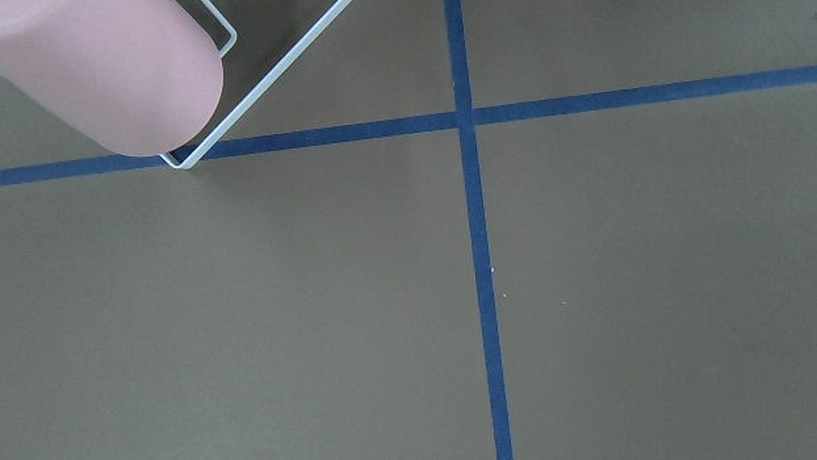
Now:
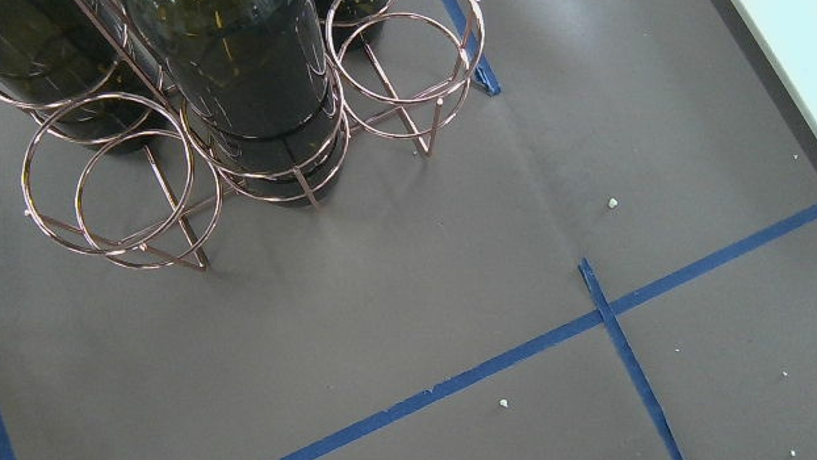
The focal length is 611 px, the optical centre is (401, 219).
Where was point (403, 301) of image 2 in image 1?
out of view
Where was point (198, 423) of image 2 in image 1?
[662, 10]
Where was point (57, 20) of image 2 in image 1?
out of view
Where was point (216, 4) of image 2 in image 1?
out of view
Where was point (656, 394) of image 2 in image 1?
out of view
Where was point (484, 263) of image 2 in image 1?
out of view
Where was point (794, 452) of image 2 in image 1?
out of view
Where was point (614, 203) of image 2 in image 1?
out of view
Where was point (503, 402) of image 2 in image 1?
out of view
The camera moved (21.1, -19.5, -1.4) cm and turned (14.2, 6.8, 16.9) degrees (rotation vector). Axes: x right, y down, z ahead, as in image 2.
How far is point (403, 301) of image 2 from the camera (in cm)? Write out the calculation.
In image 1: out of view, so can't triangulate
Depth ≈ 42.2 cm
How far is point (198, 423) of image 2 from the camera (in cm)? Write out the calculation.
In image 1: (662, 10)
Lens distortion: small
With the camera's turn undone = (662, 10) rotated by (-14.2, -6.8, -16.9) degrees = (525, 122)
Disparity in x = 525 − 198 = 327 px
Pixels from centre = 525 − 401 = 124 px
Depth = (focal length × move right − pixels from centre × move ahead) / disparity = (611 × 21.1 − 124 × (-1.4)) / 327 = (12892.1 − (-173.6)) / 327 = 13065.7 / 327 = 40.0 cm
